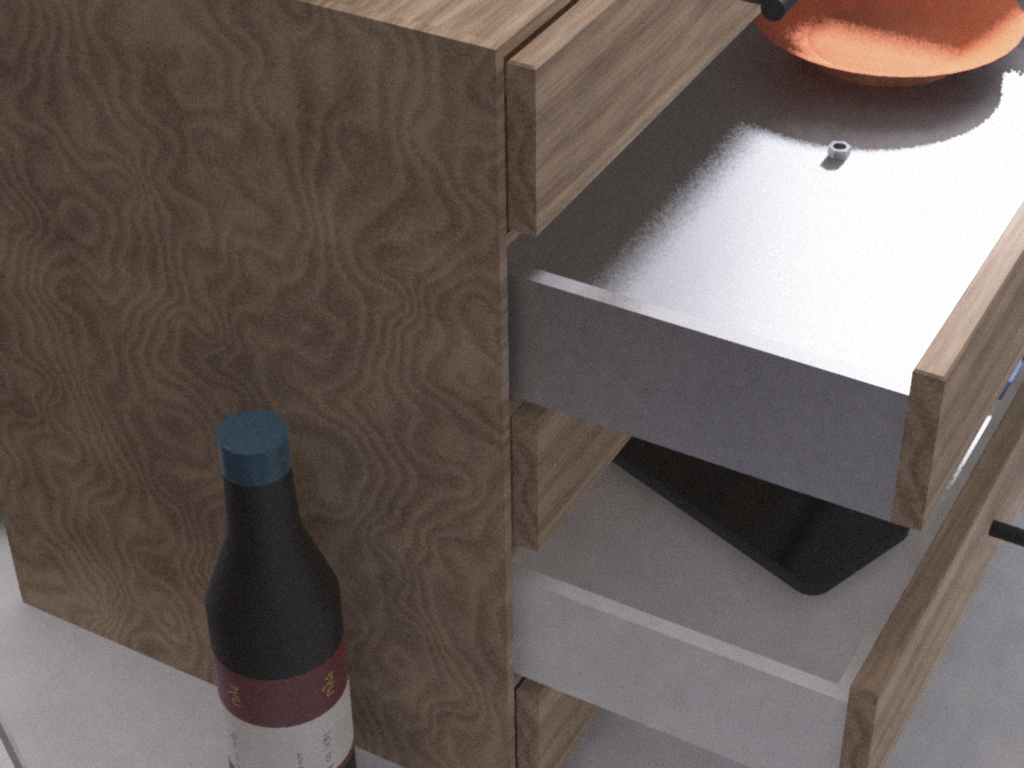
The actual distance between the bottle near [275, 613] and the surface at [822, 560] is close to 27.1 cm.
Between the bottle near [275, 613] and the plate near [897, 37], the nearer to the camera turns out to be the bottle.
Of the surface at [752, 763] and the surface at [679, 746], the more distant from the viewpoint is the surface at [679, 746].
The distance between the lens and the nut near [839, 150] is 91.0 cm.
When the surface at [822, 560] and the surface at [488, 449] are compared by camera distance, the farther is the surface at [822, 560].
Between the plate near [897, 37] and the nut near [839, 150], the distance is 12.8 cm.
